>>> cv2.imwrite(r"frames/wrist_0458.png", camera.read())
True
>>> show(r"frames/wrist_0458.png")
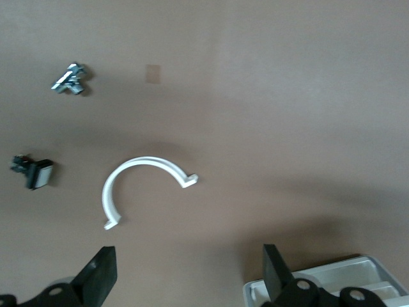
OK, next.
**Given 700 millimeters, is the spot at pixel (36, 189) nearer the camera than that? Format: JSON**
{"answer": true}

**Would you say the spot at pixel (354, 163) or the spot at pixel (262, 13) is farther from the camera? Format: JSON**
{"answer": "spot at pixel (354, 163)"}

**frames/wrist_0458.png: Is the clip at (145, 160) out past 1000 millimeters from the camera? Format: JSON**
{"answer": false}

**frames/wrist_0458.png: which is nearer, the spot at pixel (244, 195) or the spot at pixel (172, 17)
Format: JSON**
{"answer": "spot at pixel (172, 17)"}

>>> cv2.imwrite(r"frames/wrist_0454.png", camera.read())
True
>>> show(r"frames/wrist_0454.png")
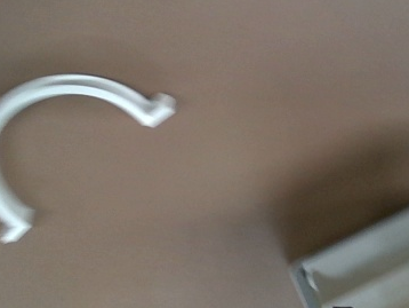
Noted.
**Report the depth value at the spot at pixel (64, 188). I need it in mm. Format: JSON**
{"answer_mm": 424}

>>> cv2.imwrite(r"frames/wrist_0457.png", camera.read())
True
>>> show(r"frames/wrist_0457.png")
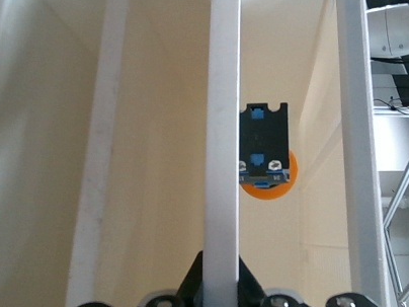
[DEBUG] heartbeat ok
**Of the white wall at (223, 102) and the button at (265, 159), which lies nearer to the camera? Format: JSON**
{"answer": "white wall"}

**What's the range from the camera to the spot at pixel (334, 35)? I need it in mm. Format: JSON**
{"answer_mm": 250}

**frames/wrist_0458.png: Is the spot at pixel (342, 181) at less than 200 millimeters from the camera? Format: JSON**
{"answer": false}

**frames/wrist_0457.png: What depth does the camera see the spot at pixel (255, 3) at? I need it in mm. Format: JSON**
{"answer_mm": 241}

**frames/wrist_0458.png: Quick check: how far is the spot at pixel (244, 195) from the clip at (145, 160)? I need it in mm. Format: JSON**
{"answer_mm": 197}

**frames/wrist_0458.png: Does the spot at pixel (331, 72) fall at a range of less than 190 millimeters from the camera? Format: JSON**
{"answer": false}

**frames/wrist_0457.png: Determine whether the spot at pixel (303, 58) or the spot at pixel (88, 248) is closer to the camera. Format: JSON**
{"answer": "spot at pixel (88, 248)"}

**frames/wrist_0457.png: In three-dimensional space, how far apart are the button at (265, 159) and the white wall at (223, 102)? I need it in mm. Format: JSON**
{"answer_mm": 53}

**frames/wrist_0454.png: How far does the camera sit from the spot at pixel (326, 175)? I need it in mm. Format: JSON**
{"answer_mm": 476}

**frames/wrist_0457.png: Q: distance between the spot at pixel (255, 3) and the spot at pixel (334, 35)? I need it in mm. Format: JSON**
{"answer_mm": 58}

